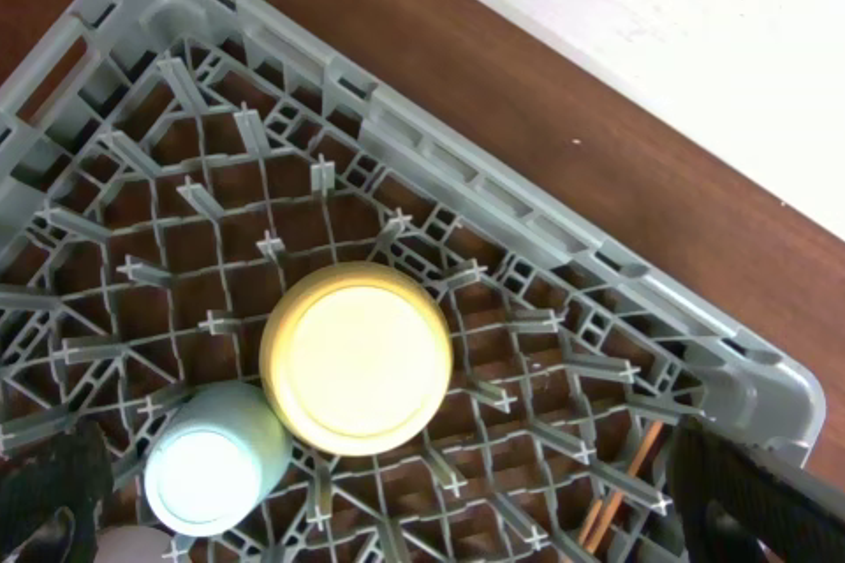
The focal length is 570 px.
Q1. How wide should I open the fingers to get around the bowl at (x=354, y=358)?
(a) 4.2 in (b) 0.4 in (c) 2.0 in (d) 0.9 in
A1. a

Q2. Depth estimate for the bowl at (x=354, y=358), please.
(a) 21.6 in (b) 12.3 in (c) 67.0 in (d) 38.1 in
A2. b

